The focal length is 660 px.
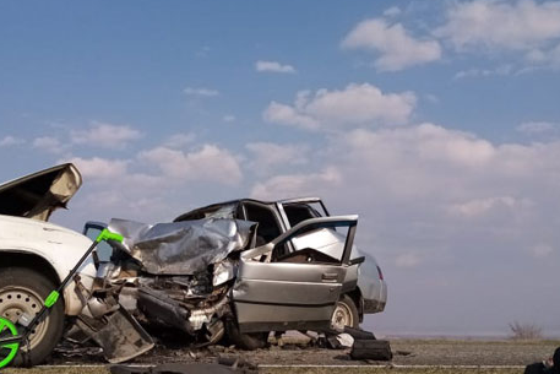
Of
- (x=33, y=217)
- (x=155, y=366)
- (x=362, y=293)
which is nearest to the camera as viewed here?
(x=155, y=366)

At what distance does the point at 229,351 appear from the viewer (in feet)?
28.3

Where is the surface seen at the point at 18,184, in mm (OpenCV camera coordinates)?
(-3061, -26, 7738)

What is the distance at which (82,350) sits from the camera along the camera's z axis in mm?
8101

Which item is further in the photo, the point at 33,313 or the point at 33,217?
the point at 33,217

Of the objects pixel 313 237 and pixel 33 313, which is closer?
pixel 33 313

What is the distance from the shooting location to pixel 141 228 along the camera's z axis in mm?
9371

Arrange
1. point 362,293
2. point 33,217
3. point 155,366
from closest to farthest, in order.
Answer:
point 155,366 < point 33,217 < point 362,293

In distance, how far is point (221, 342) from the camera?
8.80 m

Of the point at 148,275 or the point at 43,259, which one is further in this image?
the point at 148,275

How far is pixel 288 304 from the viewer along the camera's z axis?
8614 mm

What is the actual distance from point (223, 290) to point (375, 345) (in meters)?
2.06

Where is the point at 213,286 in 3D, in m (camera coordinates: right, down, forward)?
(-0.85, 1.28, 8.49)

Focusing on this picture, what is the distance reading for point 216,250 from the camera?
8.68 m

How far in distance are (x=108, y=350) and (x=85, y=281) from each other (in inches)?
32.2

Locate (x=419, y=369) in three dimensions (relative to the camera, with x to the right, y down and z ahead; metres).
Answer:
(1.44, 1.88, 6.77)

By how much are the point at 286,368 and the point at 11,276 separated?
289cm

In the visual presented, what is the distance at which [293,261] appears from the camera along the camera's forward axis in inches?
351

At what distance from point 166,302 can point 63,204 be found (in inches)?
68.4

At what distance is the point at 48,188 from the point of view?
7.99m

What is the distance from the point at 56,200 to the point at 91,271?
4.45ft

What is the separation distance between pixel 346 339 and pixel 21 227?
519cm

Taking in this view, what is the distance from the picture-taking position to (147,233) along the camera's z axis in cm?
921
